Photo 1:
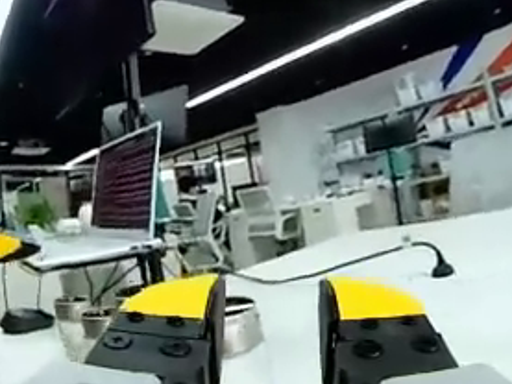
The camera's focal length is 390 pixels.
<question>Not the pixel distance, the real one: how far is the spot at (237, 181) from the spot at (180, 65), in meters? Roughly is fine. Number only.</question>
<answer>1.9</answer>
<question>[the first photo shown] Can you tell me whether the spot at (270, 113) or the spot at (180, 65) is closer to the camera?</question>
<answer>spot at (180, 65)</answer>
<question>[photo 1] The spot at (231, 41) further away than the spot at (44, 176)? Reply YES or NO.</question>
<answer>NO</answer>
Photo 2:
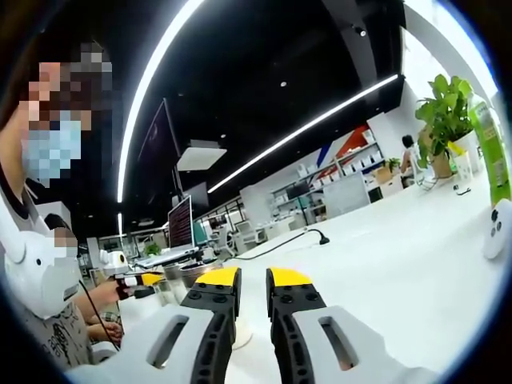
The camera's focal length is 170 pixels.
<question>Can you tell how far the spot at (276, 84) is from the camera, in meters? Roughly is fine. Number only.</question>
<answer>2.5</answer>
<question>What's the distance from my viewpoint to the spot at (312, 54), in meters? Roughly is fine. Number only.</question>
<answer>1.9</answer>
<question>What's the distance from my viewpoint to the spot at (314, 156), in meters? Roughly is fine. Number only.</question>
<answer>5.3</answer>
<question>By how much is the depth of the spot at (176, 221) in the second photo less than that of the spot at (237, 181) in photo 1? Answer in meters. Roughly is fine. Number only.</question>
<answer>4.9</answer>
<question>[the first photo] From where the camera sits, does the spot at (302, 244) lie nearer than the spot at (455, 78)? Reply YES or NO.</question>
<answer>YES</answer>
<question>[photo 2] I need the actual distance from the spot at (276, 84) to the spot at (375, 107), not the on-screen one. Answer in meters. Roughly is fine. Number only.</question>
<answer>3.5</answer>
